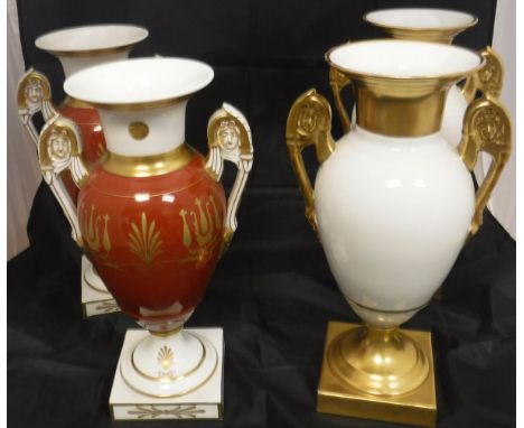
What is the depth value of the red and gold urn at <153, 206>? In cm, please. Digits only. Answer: 83.6
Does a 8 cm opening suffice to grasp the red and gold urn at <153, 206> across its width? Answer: No
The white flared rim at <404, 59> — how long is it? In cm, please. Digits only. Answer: 14.6
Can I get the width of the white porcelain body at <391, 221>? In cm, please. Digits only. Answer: 13.3
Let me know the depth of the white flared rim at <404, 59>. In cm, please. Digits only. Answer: 88.2
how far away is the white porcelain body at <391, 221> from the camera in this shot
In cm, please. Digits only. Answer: 82.0
